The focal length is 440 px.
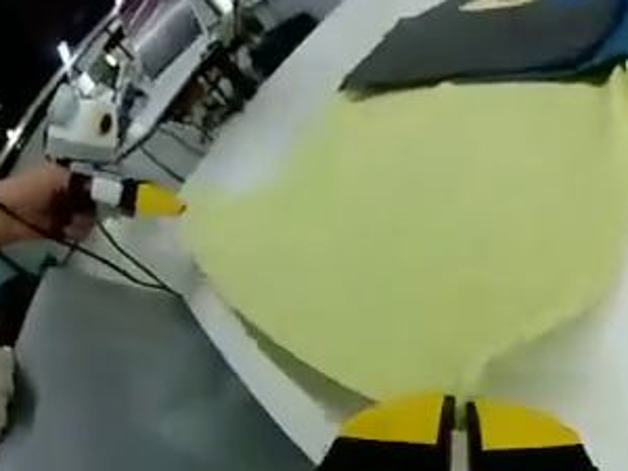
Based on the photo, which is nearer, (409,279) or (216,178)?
(409,279)

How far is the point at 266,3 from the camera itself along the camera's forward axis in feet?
8.791

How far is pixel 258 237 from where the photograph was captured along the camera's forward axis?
0.398 m

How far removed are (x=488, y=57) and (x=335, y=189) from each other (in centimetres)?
16.4

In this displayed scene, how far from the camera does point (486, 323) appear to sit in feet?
0.602

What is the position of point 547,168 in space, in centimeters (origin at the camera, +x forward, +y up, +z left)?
(21.3, 3.6, -12.4)

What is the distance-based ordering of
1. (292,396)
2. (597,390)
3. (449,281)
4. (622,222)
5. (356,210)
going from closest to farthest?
(597,390), (622,222), (449,281), (292,396), (356,210)

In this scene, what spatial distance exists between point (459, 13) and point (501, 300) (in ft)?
1.144

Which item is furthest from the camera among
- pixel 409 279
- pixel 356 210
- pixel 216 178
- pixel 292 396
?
pixel 216 178

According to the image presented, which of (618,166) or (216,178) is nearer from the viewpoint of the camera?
(618,166)

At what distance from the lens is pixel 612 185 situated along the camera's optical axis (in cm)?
17.5

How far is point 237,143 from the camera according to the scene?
0.687 meters

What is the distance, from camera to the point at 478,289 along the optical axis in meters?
0.200

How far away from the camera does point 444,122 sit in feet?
1.015

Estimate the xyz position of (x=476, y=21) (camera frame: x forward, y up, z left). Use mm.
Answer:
(364, 203, -144)

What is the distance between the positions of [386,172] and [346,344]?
140 millimetres

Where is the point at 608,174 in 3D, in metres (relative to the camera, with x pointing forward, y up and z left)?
(0.180, 0.028, -0.141)

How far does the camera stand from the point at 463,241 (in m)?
0.228

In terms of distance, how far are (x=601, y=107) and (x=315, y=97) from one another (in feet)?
1.317

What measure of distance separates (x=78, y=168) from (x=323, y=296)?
0.975 ft

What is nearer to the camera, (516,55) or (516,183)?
(516,183)

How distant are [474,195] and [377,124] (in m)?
0.162

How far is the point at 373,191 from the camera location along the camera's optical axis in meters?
0.321
